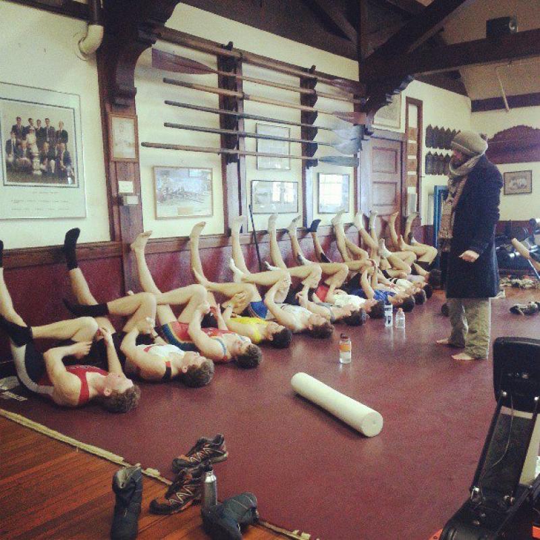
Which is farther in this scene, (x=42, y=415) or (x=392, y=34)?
(x=392, y=34)

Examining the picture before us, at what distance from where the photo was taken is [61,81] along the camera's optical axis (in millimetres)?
4227

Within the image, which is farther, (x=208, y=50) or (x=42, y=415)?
(x=208, y=50)

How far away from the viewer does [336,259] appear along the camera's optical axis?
7250 millimetres

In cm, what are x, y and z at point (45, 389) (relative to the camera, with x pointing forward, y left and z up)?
(335, 145, -77)

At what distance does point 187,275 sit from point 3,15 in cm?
266

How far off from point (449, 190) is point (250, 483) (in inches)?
112

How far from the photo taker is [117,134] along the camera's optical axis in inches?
180

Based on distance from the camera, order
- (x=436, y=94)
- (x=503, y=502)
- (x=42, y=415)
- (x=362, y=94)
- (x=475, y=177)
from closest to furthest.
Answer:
(x=503, y=502) → (x=42, y=415) → (x=475, y=177) → (x=362, y=94) → (x=436, y=94)

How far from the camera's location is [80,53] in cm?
433

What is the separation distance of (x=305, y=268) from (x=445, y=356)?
2.03 m

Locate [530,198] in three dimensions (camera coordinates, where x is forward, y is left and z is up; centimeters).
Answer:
(977, -489, 134)

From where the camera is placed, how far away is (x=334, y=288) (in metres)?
6.08

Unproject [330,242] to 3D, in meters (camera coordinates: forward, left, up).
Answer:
(7.11, -0.83, 0.37)

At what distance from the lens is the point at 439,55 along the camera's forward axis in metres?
6.83

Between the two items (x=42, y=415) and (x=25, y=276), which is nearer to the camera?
(x=42, y=415)

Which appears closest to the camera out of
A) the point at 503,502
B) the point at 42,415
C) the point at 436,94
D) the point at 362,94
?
the point at 503,502

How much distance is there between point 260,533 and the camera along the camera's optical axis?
6.57 feet

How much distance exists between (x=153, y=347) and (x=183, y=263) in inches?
59.7

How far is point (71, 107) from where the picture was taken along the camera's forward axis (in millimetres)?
4281

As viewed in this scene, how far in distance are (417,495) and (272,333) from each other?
2502mm

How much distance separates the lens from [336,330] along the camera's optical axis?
534 centimetres

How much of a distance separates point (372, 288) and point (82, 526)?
4818mm
